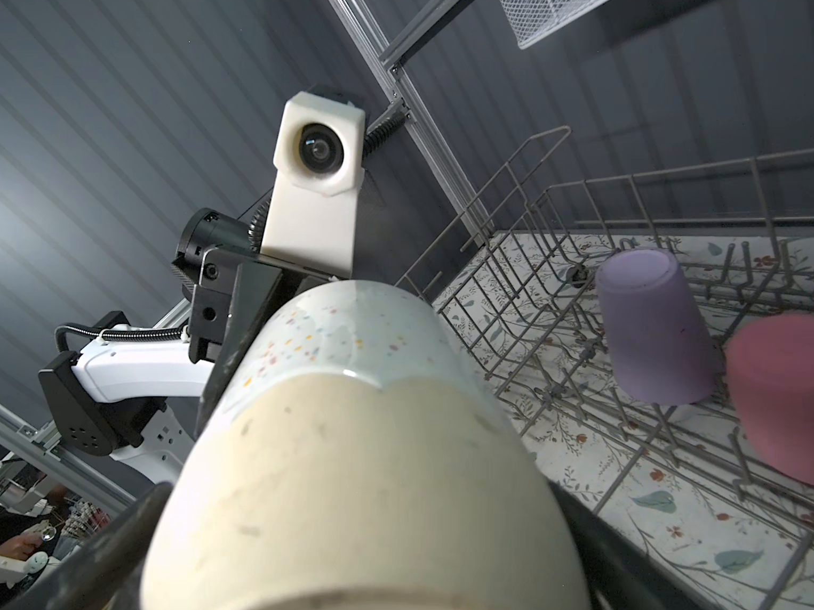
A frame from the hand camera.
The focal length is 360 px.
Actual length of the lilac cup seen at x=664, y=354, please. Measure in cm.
~14.3 centimetres
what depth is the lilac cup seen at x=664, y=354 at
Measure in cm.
~31.9 centimetres
